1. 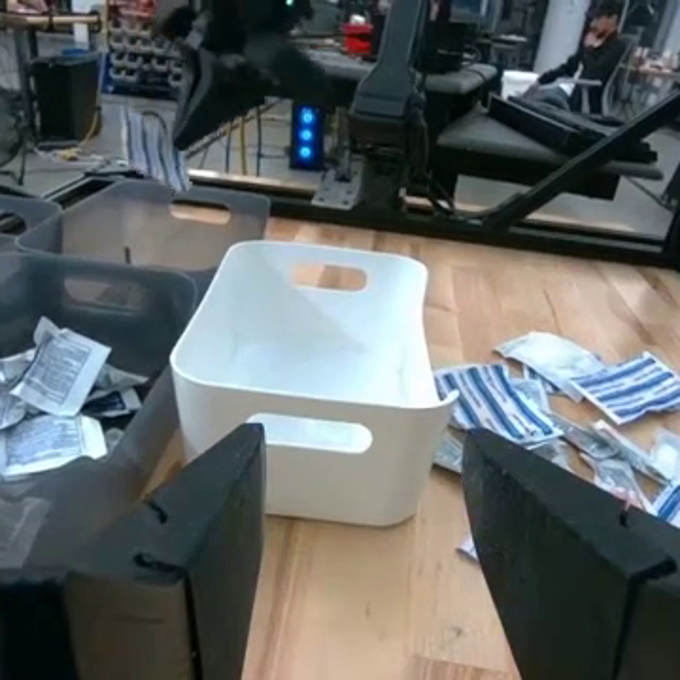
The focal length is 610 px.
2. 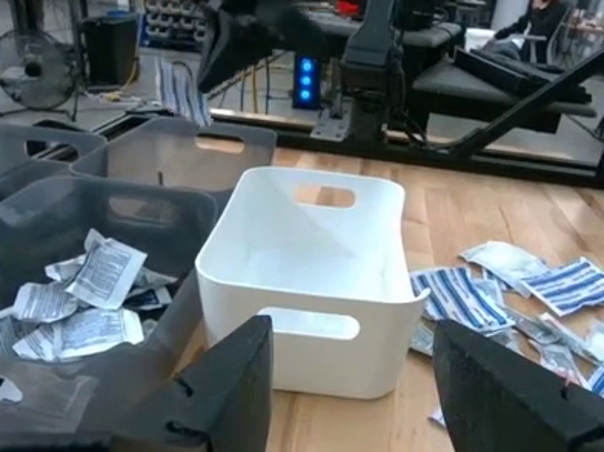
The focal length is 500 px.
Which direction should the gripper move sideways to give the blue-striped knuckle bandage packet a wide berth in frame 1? Left.
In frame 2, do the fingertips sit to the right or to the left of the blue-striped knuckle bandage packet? Left.
